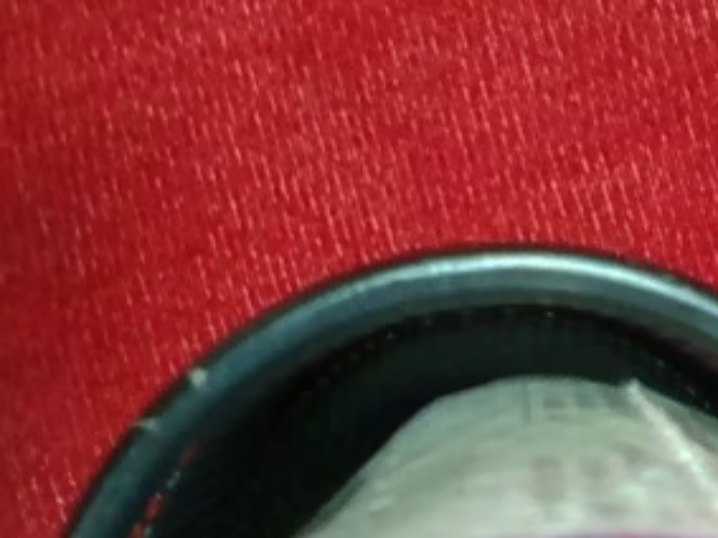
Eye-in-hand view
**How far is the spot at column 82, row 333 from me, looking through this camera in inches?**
About 9.6 in

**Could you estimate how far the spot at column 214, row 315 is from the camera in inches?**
About 9.5 in

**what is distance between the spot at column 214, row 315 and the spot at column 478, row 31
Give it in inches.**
About 2.4 in

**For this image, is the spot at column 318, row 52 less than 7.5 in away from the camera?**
No

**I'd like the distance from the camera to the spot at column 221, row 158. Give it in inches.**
About 9.5 in

